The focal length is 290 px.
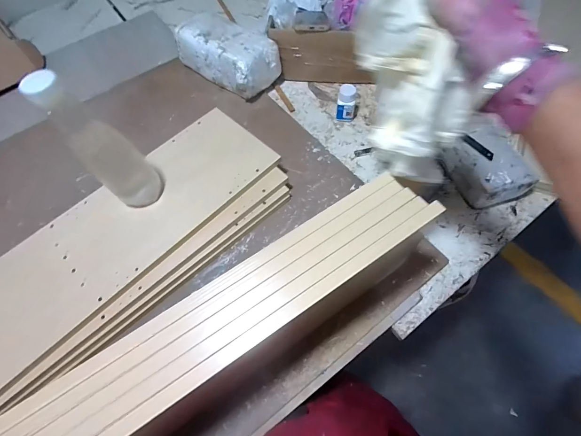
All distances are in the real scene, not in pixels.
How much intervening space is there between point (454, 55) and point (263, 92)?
55.5cm

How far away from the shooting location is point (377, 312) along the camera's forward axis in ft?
1.508

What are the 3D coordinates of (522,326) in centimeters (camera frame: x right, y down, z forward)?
(94.1, 44.0, 117.2)

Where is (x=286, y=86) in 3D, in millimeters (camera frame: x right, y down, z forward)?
(-9, -345, 754)

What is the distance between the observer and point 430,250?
502mm

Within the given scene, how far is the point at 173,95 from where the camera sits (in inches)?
28.67

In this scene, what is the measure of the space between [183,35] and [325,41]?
13.28 inches

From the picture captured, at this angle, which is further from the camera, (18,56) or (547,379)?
(547,379)

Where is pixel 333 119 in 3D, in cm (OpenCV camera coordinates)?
(10.3, -23.4, 68.6)

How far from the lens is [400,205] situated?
32.2 centimetres

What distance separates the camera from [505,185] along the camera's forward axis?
505 millimetres

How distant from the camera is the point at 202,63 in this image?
2.298 ft

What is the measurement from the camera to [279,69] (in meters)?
0.707

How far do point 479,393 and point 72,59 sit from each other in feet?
6.004

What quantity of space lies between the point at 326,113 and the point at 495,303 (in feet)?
3.756

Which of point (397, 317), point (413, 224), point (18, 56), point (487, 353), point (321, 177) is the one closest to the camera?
point (413, 224)

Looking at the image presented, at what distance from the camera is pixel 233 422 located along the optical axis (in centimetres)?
40.7

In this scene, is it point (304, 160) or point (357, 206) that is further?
point (304, 160)

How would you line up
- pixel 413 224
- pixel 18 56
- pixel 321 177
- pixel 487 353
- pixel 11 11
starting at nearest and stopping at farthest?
pixel 413 224 < pixel 321 177 < pixel 18 56 < pixel 11 11 < pixel 487 353

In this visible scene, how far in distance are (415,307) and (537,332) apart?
3.477 ft

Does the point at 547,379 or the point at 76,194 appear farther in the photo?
the point at 547,379

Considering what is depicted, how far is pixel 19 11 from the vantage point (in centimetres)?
99.5

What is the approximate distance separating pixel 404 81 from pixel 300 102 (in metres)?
0.453
